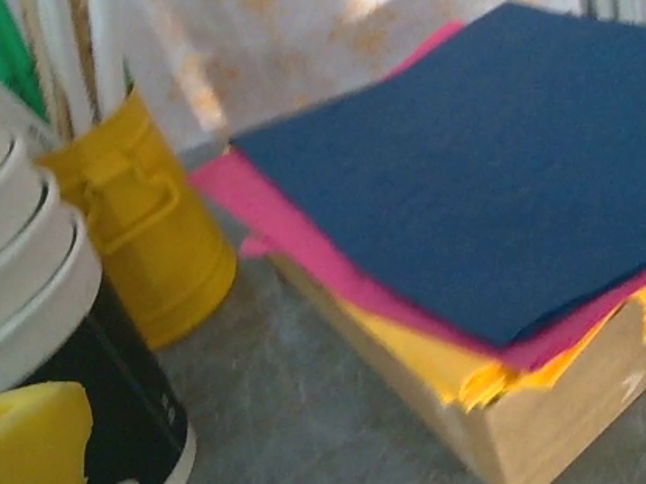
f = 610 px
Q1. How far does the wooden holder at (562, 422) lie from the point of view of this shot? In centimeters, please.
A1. About 19 centimeters.

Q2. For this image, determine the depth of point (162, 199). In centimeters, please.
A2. About 29 centimeters.

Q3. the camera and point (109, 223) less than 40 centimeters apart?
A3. Yes.

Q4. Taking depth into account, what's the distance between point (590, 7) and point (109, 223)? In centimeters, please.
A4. About 43 centimeters.

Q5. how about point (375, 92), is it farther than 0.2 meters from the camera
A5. Yes.

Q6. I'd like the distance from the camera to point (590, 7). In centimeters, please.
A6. About 49 centimeters.

